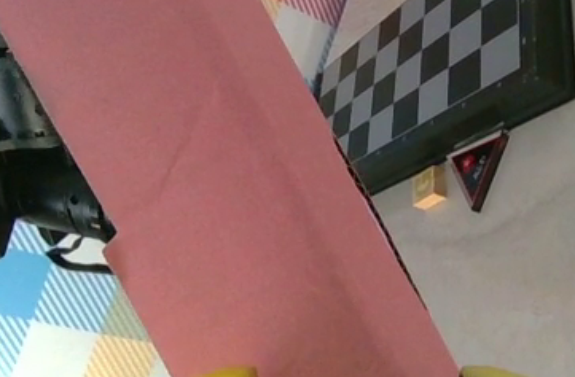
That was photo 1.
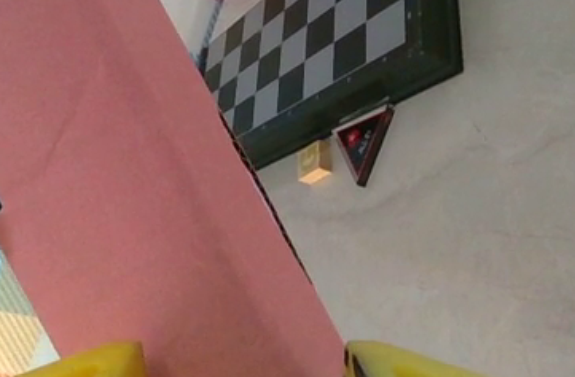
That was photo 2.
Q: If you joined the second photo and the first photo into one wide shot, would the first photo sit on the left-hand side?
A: yes
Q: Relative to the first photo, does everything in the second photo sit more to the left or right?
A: left
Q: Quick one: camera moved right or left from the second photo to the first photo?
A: left
